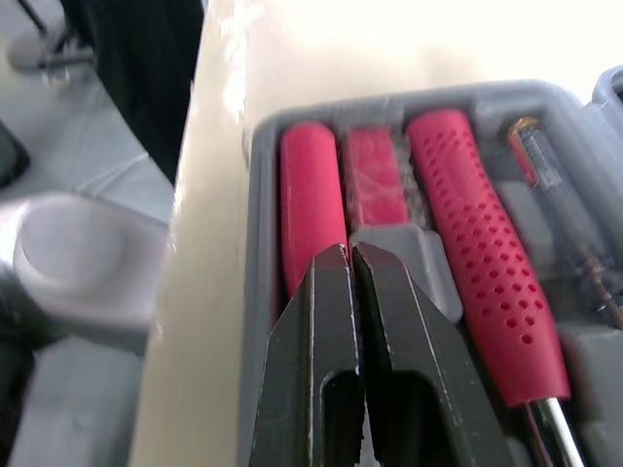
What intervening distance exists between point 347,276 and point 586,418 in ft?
0.22

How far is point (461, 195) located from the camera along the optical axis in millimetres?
124

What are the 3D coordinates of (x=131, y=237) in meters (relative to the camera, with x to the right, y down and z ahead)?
(-0.125, 0.004, 0.266)

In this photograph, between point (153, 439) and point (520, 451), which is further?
point (153, 439)

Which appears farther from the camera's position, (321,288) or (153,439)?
(153,439)

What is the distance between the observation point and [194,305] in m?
0.14

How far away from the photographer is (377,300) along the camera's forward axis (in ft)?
0.22

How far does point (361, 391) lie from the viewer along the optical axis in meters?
0.06

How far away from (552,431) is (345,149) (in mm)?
103

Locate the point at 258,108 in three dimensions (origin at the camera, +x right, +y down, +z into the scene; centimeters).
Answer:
(-2.8, -6.4, 19.8)

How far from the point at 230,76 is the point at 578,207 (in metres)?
0.18

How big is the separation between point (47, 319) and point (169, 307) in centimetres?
14.1

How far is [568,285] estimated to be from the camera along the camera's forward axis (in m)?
0.11

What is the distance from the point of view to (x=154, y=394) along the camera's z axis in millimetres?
119

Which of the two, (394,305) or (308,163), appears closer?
(394,305)

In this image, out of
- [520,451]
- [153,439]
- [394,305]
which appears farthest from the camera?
[153,439]

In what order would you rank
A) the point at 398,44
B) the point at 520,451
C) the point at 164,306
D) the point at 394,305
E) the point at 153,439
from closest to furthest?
the point at 394,305 → the point at 520,451 → the point at 153,439 → the point at 164,306 → the point at 398,44

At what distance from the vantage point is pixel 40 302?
0.22 meters

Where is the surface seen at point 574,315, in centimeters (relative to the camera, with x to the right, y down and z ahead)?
(7.5, 2.4, 10.7)

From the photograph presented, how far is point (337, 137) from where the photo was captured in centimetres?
14.5

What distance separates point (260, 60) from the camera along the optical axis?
0.22 meters

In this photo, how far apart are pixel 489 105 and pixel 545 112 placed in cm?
2.0
